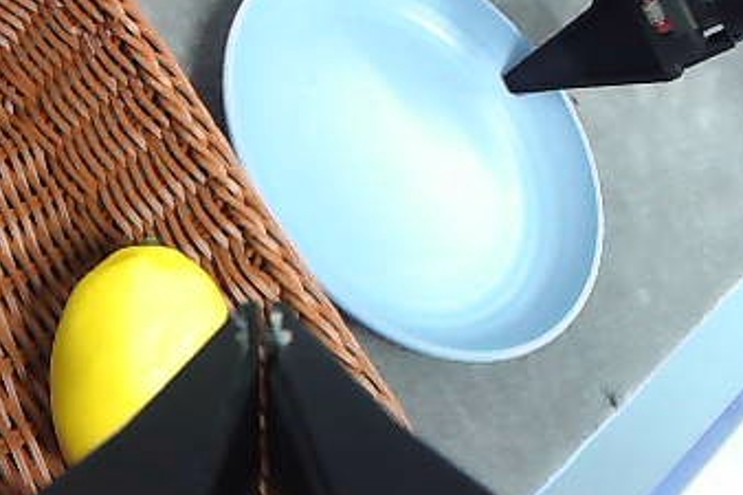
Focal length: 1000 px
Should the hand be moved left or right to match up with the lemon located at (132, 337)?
left

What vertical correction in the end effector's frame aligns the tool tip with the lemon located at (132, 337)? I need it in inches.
3.3 down

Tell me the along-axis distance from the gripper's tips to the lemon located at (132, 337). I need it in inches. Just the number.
5.2

